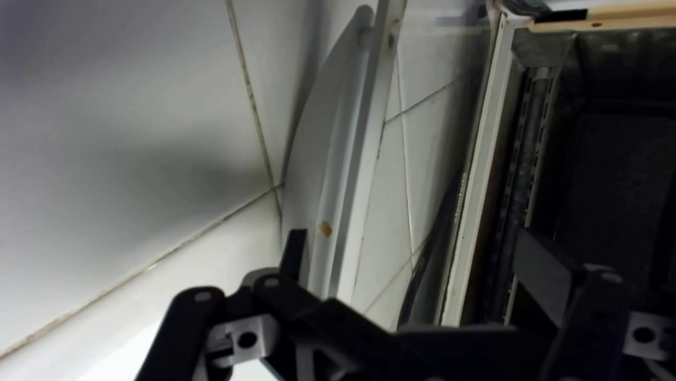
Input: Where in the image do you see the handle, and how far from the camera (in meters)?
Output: [344, 201], 0.15 meters
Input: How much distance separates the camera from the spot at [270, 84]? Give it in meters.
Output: 0.16 meters
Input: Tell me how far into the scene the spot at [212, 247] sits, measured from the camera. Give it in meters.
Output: 0.15 meters
